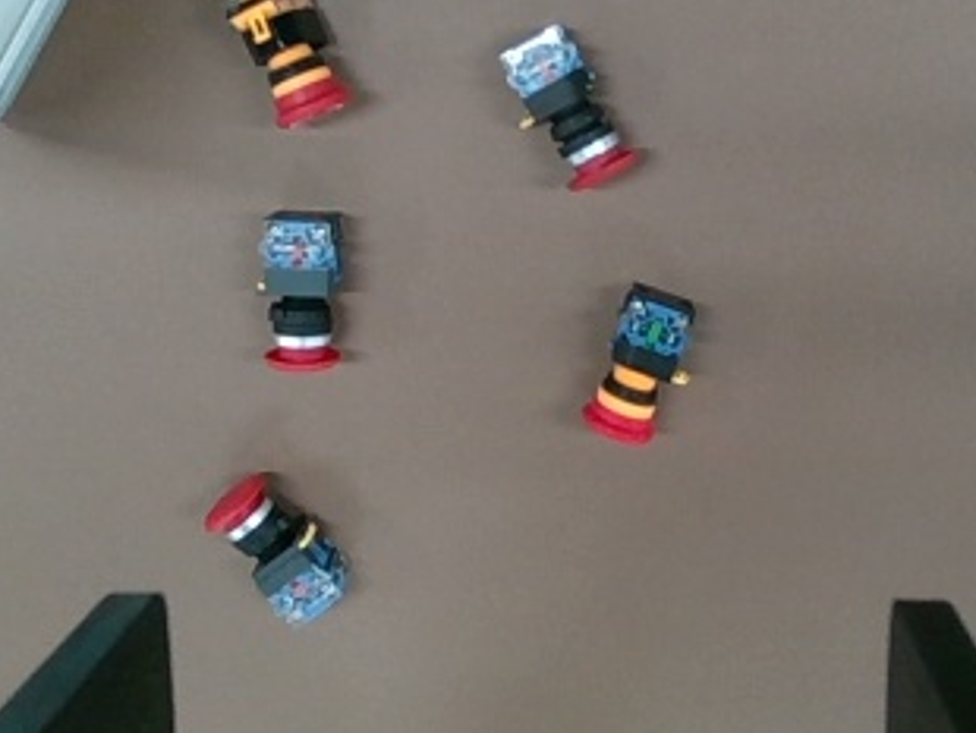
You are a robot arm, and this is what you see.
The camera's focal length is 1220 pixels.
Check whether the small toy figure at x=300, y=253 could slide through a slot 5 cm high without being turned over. yes
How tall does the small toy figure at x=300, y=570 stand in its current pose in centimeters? 2.9 cm
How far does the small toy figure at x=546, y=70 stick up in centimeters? 3.0 cm
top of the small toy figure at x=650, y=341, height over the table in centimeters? 3.4 cm
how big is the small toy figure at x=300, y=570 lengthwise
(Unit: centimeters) 8.0 cm
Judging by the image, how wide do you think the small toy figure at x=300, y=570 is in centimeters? 3.9 cm
